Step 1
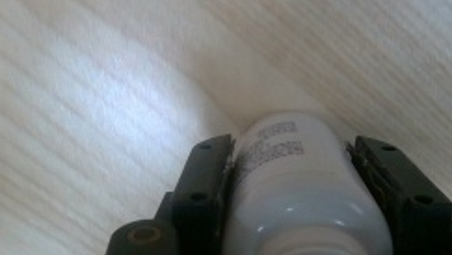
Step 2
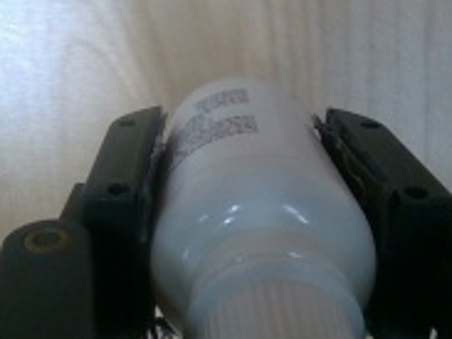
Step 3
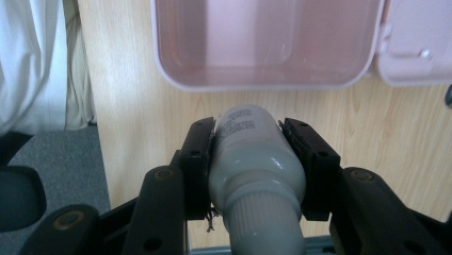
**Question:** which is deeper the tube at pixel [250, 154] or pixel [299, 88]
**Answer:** In this photo, of the tube at pixel [250, 154] and pixel [299, 88], the more distant one is pixel [299, 88].

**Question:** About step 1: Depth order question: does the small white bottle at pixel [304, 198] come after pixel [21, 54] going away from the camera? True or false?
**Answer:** False

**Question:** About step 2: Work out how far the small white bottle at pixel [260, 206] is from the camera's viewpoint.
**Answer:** In camera coordinates, the small white bottle at pixel [260, 206] has a depth of 71 mm.

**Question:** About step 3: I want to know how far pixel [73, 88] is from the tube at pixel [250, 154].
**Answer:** The direct distance between pixel [73, 88] and the tube at pixel [250, 154] works out to 310 mm.

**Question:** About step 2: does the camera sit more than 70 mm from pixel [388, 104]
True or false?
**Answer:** True

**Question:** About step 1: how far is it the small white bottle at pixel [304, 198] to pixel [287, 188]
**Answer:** Straight-line distance, the small white bottle at pixel [304, 198] to pixel [287, 188]: 3 mm.

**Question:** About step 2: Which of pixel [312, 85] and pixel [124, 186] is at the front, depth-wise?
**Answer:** Out of pixel [312, 85] and pixel [124, 186], closest to the camera is pixel [124, 186].

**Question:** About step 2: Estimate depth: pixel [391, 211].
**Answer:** Seen from the camera, pixel [391, 211] lies at a depth of 76 mm.

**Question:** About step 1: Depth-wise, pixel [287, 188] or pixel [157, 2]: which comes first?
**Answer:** Of pixel [287, 188] and pixel [157, 2], the lower depth value goes to pixel [287, 188].

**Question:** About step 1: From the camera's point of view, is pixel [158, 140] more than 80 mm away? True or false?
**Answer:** True

